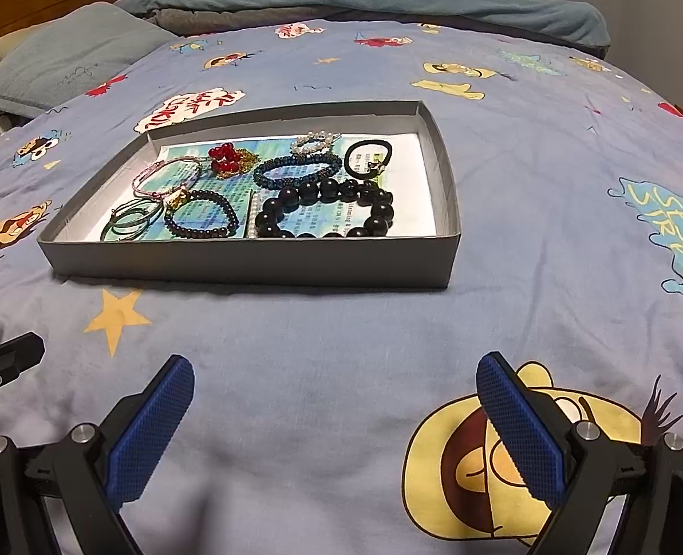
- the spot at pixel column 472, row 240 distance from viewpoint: 20.2 cm
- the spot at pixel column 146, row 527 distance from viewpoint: 12.2 cm
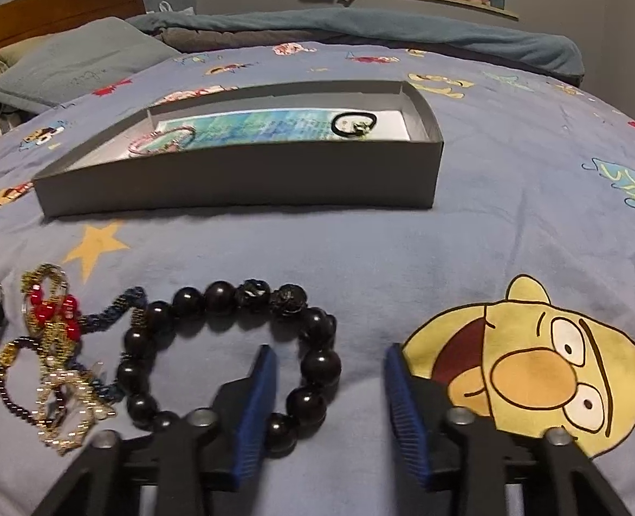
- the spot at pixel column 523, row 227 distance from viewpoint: 14.4 cm
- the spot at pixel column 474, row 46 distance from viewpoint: 88.6 cm
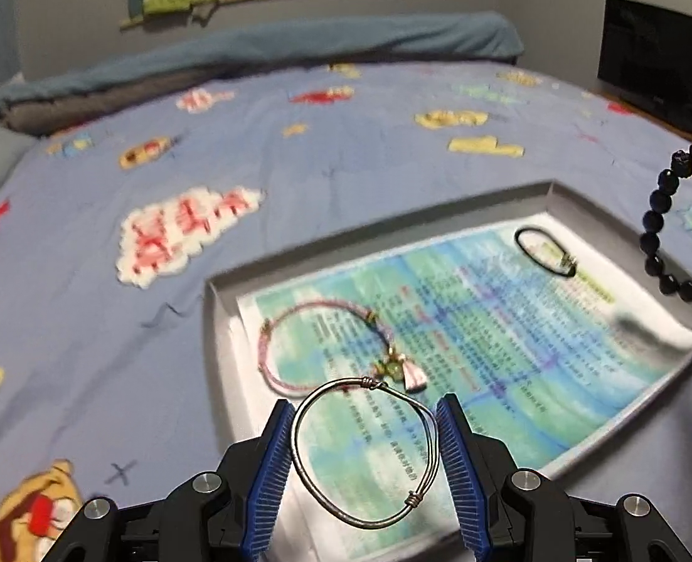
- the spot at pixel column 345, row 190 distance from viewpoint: 37.1 cm
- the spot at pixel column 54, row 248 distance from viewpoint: 33.7 cm
